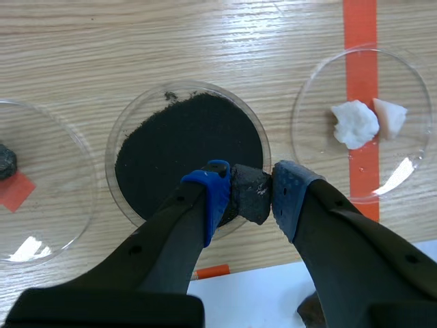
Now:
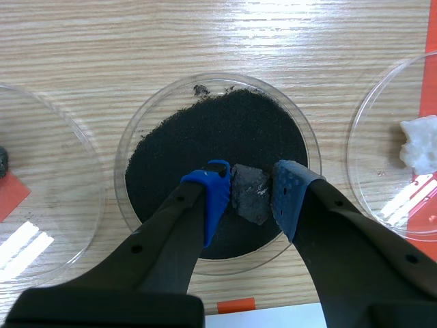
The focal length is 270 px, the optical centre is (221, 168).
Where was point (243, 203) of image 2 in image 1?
moved
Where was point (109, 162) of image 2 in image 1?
[99, 157]
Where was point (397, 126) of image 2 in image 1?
[330, 111]
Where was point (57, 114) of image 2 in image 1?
[54, 121]
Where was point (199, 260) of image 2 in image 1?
hidden
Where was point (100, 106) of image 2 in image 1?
[88, 113]
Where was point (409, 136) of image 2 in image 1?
[337, 118]
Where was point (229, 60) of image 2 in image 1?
[188, 68]
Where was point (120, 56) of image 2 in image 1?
[101, 72]
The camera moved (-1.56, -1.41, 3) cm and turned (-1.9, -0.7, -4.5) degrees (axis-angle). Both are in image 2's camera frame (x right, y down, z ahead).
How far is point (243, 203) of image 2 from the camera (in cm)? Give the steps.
Match in image 1: it moved, so can't triangulate
Depth by eye ~ 14.9 cm
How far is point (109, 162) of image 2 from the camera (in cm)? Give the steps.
Match in image 1: (99, 157)
Lens distortion: small
Corrected for the turn = (99, 157) rotated by (1.9, 0.7, 4.5) degrees = (104, 139)
Parallax in y = 139 - 162 = -23 px
Pixels from centre = 139 - 168 = -29 px
Depth = (focal length * move down - pixels from centre * move ahead) / parallax = (270 * (-1.41) - (-29) * 3) / (-23) = (-380.7 - (-87)) / (-23) = -293.7 / (-23) = 12.8 cm
